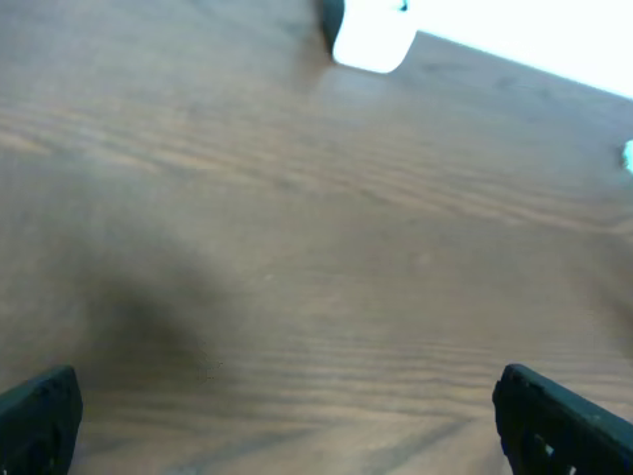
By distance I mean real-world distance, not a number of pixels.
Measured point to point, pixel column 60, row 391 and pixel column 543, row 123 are 68 cm apart.
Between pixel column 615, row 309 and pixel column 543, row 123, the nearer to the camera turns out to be pixel column 615, row 309.
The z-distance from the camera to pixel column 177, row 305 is 26 cm.
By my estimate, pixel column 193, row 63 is 39 cm from the camera.
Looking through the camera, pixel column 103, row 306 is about 24 cm away.
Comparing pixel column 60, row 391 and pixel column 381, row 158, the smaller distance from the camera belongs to pixel column 60, row 391.
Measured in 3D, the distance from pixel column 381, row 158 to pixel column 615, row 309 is 27 cm.
